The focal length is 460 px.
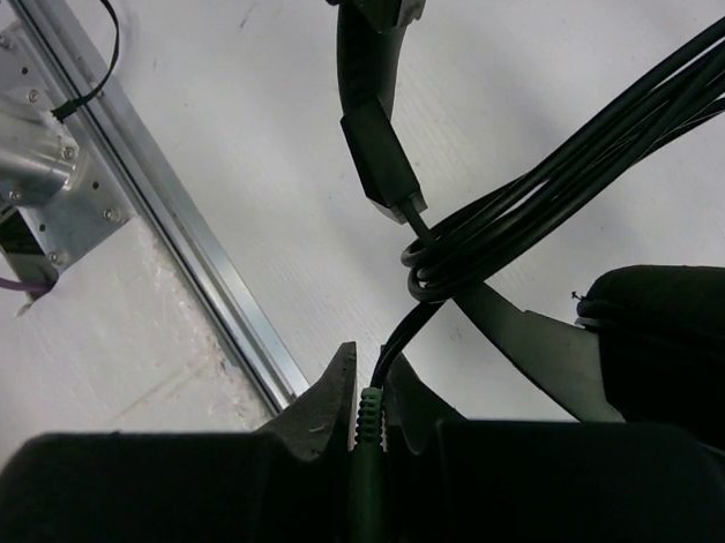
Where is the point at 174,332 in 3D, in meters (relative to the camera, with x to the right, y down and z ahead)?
(-0.148, 0.048, 0.360)

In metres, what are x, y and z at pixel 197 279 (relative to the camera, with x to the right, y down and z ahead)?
(-0.131, 0.006, 0.363)

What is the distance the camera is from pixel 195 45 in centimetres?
36.8

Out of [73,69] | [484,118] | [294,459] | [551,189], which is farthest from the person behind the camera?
[73,69]

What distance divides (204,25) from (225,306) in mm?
227

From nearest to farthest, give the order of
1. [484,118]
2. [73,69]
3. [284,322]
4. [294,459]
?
[294,459]
[484,118]
[284,322]
[73,69]

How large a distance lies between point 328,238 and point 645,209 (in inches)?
8.97

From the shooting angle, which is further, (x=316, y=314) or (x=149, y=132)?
(x=149, y=132)

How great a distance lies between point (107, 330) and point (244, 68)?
0.24 m

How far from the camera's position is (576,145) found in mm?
105

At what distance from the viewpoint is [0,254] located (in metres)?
0.39

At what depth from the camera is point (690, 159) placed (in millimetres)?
308

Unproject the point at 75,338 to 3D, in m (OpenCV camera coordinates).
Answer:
(-0.237, 0.055, 0.376)

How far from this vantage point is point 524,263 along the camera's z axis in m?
0.33

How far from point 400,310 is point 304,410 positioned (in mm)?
255

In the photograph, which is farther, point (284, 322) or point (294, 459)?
point (284, 322)

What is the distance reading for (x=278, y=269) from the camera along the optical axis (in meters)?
0.35

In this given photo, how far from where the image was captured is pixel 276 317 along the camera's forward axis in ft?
1.16

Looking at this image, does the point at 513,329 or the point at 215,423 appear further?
the point at 215,423

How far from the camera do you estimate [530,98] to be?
12.82 inches

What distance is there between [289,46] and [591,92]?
229 mm

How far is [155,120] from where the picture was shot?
37.4 cm

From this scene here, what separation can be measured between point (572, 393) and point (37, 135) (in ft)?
1.32
